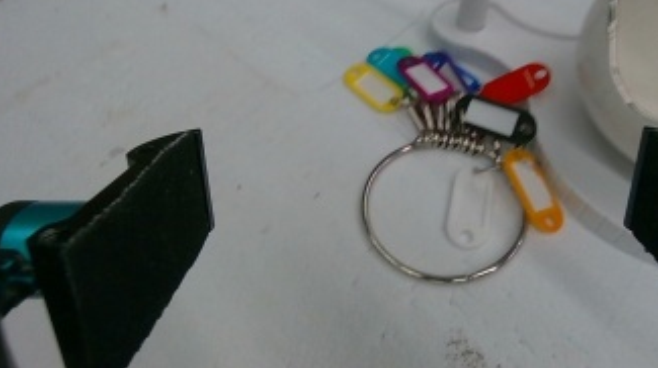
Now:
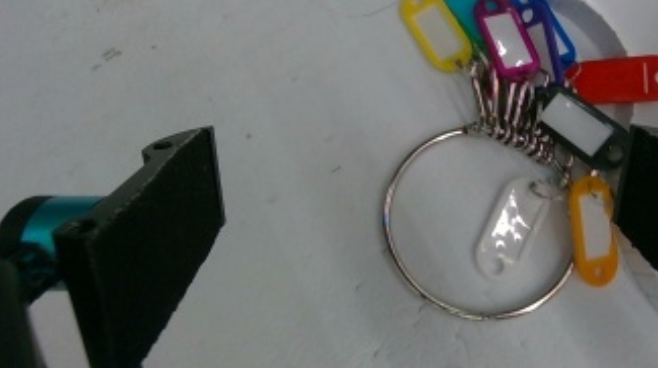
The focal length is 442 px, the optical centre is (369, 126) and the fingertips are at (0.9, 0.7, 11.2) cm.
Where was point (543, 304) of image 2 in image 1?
[514, 257]
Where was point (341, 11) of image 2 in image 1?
[299, 89]
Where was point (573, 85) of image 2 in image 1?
[482, 95]
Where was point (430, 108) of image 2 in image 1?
[382, 138]
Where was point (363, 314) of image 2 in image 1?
[364, 304]
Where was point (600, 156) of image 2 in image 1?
[517, 134]
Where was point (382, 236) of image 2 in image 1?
[366, 237]
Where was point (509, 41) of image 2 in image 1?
[428, 79]
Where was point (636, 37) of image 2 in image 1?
[514, 60]
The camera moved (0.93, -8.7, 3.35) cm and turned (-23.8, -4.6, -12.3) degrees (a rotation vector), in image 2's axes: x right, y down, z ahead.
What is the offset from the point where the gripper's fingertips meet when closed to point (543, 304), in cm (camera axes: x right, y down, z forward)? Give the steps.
In image 1: (514, 257)
Lens distortion: small
With the camera's turn undone = (514, 257) rotated by (23.8, 4.6, 12.3) degrees = (535, 103)
Disparity in y = 103 - 304 = -201 px
Pixels from centre = 103 - 126 = -23 px
Depth = (focal length * move down - pixels from centre * move ahead) / disparity = (442 * (-8.7) - (-23) * 3.35) / (-201) = (-3845.4 - (-77.05)) / (-201) = -3768.35 / (-201) = 18.7 cm
Right of the camera = (x - centre x) * depth / focal length = (543 - 369) * 18.7 / 442 = 7.4 cm
Down from the camera = (y - centre y) * depth / focal length = (304 - 126) * 18.7 / 442 = 7.5 cm
Offset = (right, down, depth) - fingertips = (7.4, 7.5, 18.7) - (0.9, 0.7, 11.2) = (6.5, 6.8, 7.5) cm
Would closing now pinch that exact spot? no
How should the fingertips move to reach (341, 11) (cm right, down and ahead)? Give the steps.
In image 1: (299, 89)
Lens distortion: small
With the camera's turn undone = (299, 89) rotated by (23.8, 4.6, 12.3) degrees = (360, -125)
Disparity in y = -125 - 11 = -136 px
Pixels from centre = -125 - 126 = -251 px
Depth = (focal length * move down - pixels from centre * move ahead) / disparity = (442 * (-8.7) - (-251) * 3.35) / (-136) = (-3845.4 - (-840.85)) / (-136) = -3004.55 / (-136) = 22.1 cm
Right of the camera = (x - centre x) * depth / focal length = (341 - 369) * 22.1 / 442 = -1.4 cm
Down from the camera = (y - centre y) * depth / focal length = (11 - 126) * 22.1 / 442 = -5.8 cm
Offset = (right, down, depth) - fingertips = (-1.4, -5.8, 22.1) - (0.9, 0.7, 11.2) = (-2.3, -6.5, 10.9) cm
Would closing now pinch that exact spot? no
